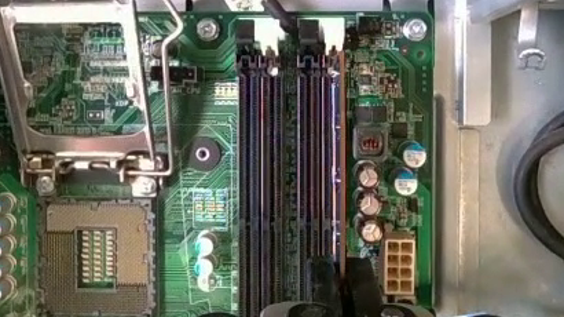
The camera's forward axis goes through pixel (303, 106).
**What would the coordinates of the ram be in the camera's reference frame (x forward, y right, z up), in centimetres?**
(18.2, 1.2, -2.1)

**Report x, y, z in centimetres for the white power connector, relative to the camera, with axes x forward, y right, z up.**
(18.0, 3.1, -5.2)

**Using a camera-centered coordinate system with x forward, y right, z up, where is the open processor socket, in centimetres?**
(19.2, -7.3, -5.2)

